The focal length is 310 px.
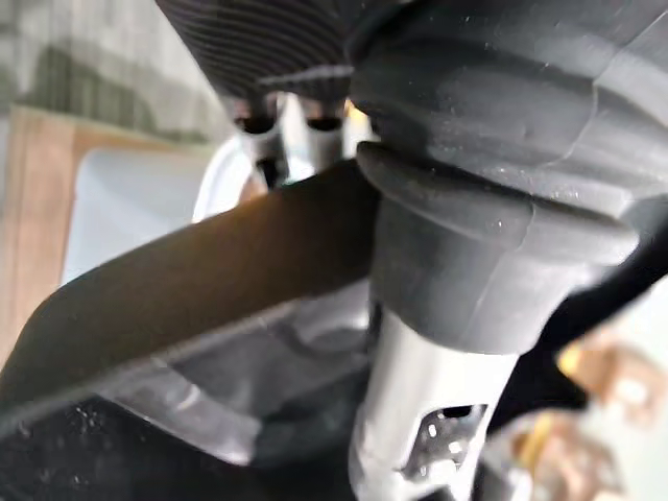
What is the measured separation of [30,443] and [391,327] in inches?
5.53

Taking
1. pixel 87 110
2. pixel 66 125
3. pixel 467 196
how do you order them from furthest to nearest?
1. pixel 87 110
2. pixel 66 125
3. pixel 467 196

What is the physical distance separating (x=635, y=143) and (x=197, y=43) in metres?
0.091

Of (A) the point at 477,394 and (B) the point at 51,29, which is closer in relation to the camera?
(A) the point at 477,394

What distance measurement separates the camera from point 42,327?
0.321ft

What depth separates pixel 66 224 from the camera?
1.310ft

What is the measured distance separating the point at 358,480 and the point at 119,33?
0.820 meters

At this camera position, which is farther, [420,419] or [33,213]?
[33,213]

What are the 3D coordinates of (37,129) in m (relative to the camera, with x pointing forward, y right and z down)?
(0.413, -0.404, -0.170)

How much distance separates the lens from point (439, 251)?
2.52 inches

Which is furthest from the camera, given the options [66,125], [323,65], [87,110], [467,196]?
[87,110]

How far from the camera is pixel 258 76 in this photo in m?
0.081

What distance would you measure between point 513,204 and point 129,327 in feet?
0.350

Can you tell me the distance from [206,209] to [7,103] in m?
0.382

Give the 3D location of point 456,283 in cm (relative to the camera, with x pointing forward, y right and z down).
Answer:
(6.5, 2.3, 0.5)

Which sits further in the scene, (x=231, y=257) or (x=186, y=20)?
(x=231, y=257)

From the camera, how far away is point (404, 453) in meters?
0.099

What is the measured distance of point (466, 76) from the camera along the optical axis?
5.1 centimetres

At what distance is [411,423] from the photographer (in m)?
0.092

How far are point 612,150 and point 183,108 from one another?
904 millimetres

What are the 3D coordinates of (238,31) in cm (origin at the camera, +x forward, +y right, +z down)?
(6.7, -2.2, -4.8)

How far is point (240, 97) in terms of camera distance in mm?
91

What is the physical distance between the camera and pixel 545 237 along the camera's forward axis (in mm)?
54
